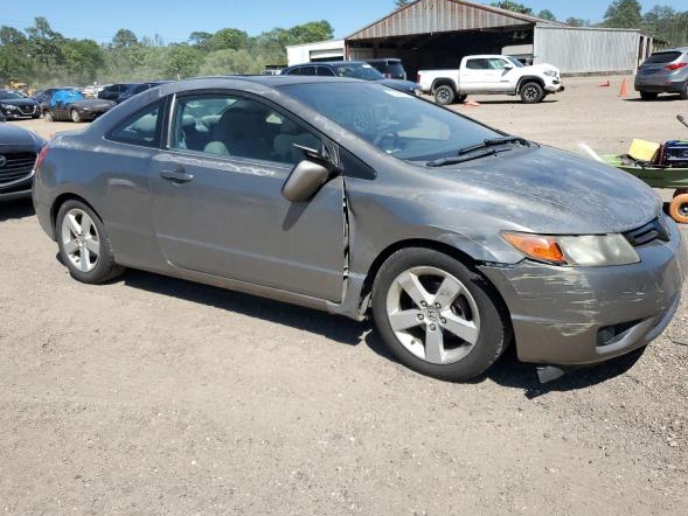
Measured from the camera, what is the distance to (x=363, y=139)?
358cm

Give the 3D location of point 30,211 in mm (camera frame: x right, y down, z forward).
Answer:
(-4184, -618, 8345)

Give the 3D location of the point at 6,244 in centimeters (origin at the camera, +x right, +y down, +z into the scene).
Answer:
(-359, -14, 664)

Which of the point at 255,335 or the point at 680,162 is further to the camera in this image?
the point at 680,162

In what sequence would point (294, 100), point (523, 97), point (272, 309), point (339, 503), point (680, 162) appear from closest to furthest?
point (339, 503) → point (294, 100) → point (272, 309) → point (680, 162) → point (523, 97)

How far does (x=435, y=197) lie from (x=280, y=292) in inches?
47.7

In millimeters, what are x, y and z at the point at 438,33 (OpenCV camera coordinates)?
(6680, -15877, 43425)

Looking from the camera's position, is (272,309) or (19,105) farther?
(19,105)

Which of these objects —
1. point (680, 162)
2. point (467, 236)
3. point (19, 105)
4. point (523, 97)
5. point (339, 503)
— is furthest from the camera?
point (19, 105)

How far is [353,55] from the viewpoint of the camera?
46.8 metres

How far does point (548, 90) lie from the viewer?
890 inches

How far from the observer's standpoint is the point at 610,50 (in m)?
43.8

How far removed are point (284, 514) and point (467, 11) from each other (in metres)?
43.5

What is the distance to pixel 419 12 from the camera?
43062mm

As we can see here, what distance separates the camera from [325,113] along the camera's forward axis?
3.73m

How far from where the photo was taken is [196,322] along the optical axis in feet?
14.3

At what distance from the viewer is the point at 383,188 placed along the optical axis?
11.1 feet

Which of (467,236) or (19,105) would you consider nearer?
(467,236)

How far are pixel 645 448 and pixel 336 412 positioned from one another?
146 centimetres

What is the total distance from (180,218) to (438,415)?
2179 millimetres

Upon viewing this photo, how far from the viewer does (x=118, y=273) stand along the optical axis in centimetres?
511

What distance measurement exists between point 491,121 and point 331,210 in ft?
48.6

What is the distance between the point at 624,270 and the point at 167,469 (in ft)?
7.59
